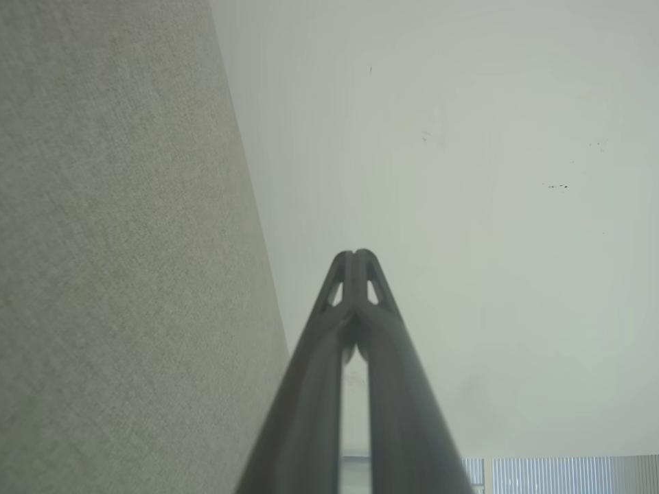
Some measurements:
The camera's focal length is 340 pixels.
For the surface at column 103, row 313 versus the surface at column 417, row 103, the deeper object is the surface at column 417, row 103.
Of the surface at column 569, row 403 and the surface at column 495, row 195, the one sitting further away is the surface at column 569, row 403.
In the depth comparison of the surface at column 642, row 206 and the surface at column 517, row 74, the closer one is the surface at column 517, row 74.
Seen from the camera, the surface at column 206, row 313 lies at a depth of 28.1 centimetres.
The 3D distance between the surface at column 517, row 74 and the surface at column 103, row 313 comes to 56.9 centimetres.
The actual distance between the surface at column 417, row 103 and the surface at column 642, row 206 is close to 46.9 centimetres.
